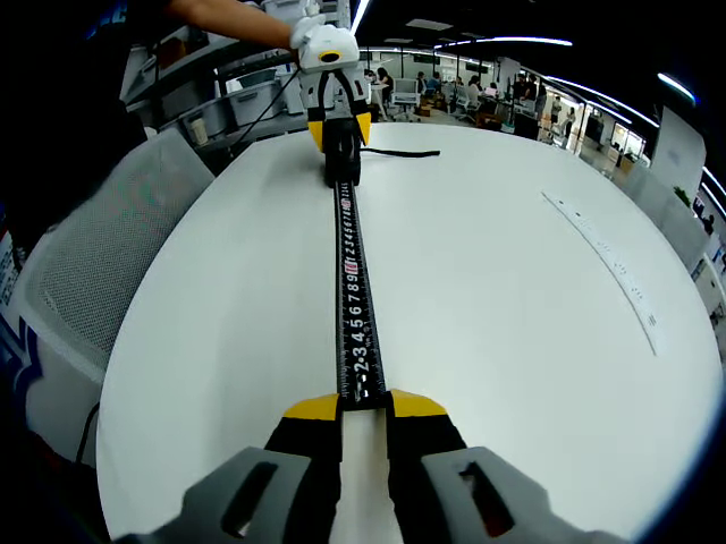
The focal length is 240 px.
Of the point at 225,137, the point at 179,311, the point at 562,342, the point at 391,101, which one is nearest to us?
the point at 562,342

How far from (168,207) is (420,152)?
1.433 ft

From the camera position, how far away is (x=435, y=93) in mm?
4263

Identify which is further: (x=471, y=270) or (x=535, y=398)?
(x=471, y=270)

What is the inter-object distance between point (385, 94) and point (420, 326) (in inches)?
177.90

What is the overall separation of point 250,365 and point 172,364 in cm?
7.5

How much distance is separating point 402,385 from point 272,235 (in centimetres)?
18.8

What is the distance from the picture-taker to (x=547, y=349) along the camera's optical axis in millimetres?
134

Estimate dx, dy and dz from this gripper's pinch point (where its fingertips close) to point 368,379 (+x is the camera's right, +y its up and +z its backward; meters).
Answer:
(-0.003, 0.007, 0.001)

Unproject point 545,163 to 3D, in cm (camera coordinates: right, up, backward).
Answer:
(43.3, 28.2, -41.2)

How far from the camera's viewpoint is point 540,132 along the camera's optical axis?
3322 mm

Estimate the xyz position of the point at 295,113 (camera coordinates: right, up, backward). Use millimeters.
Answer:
(-382, 891, -1022)

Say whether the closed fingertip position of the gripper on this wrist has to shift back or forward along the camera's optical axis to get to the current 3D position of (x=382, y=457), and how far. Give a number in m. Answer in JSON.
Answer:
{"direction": "back", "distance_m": 0.024}

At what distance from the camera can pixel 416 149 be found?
0.40m

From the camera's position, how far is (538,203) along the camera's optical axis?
27.0 centimetres

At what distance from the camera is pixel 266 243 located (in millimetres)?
222

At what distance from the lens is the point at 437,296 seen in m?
0.17

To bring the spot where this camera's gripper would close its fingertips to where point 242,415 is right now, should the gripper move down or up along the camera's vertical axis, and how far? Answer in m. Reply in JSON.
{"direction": "down", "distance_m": 0.021}

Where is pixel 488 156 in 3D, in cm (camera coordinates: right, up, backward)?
(24.3, 24.6, -39.0)

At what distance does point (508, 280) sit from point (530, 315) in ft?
0.12

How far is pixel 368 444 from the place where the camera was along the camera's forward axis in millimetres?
107

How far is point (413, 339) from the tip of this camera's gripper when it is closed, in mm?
43

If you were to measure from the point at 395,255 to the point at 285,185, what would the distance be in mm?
212

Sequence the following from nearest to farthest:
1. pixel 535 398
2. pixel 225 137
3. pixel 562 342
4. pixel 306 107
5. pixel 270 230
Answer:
1. pixel 535 398
2. pixel 562 342
3. pixel 270 230
4. pixel 306 107
5. pixel 225 137

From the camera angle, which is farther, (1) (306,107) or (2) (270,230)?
(1) (306,107)

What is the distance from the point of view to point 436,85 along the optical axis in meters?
4.14

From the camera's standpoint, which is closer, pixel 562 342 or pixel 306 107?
pixel 562 342
